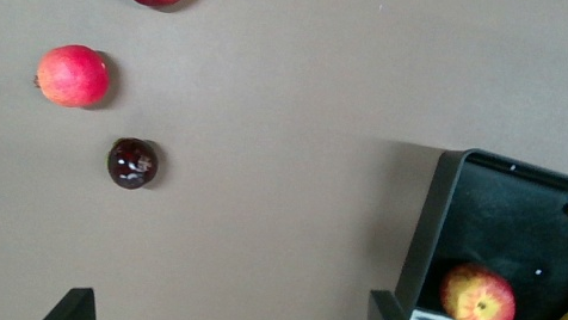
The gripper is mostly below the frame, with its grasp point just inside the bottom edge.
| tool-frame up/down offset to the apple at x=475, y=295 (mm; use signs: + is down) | 134 |
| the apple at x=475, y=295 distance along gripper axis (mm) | 319 |
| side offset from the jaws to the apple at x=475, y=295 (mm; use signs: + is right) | 241 |
